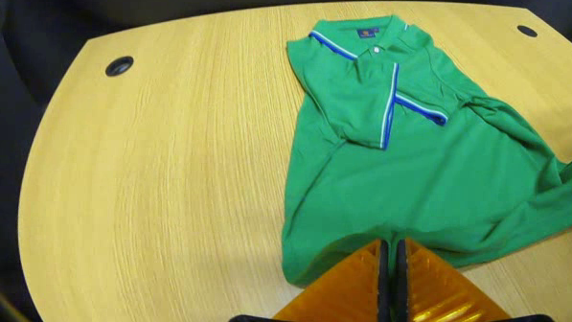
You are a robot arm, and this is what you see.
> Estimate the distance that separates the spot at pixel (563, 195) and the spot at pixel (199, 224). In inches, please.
Approx. 12.8 inches
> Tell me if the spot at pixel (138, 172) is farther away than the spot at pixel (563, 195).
Yes
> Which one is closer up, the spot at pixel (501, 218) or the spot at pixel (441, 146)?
The spot at pixel (501, 218)
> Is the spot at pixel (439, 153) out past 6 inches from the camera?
Yes
